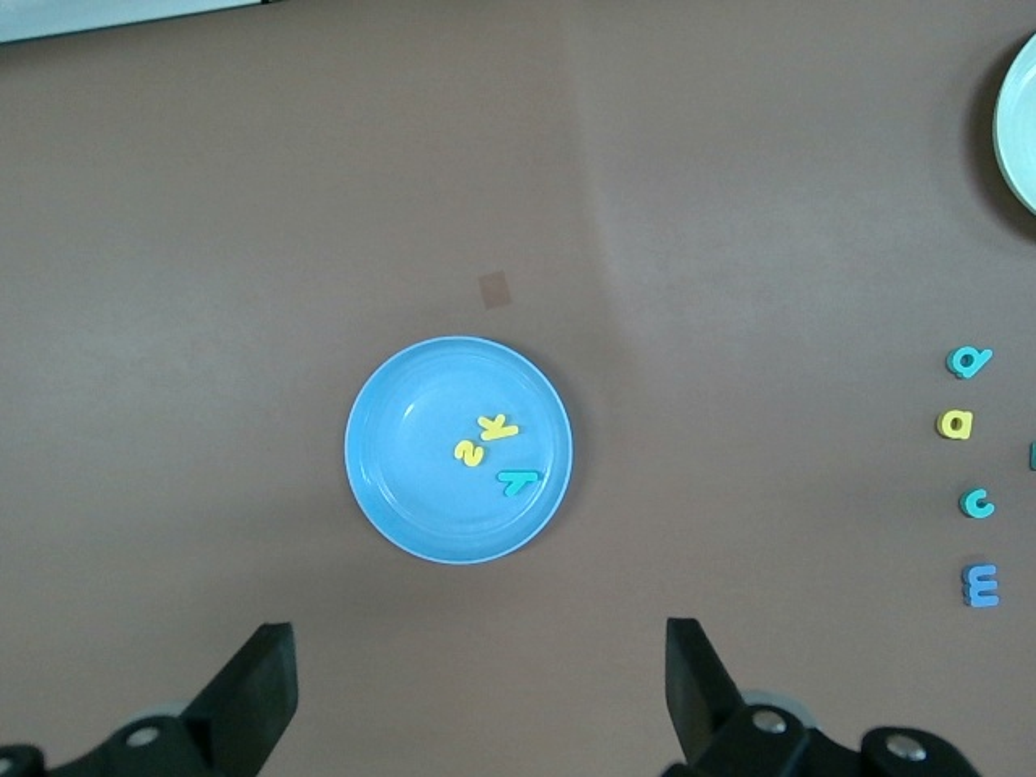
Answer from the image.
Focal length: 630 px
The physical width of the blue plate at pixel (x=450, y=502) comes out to 196 millimeters.
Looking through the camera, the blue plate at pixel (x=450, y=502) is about 562 millimeters away.
